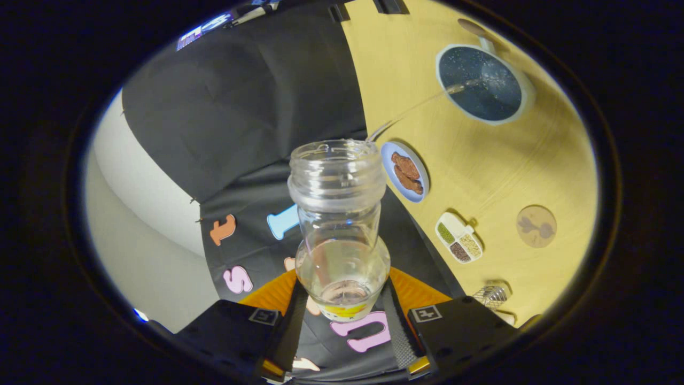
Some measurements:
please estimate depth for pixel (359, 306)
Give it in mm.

It's roughly 99 millimeters from the lens.

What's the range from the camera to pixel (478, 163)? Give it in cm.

That's 23.0 centimeters.

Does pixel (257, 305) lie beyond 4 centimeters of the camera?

Yes

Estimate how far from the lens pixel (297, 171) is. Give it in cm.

I'd estimate 7.1 centimeters.

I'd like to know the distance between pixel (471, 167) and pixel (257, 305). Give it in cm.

Somewhere around 35.4 centimeters.

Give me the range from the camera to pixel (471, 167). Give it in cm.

It's 25.0 centimeters away.

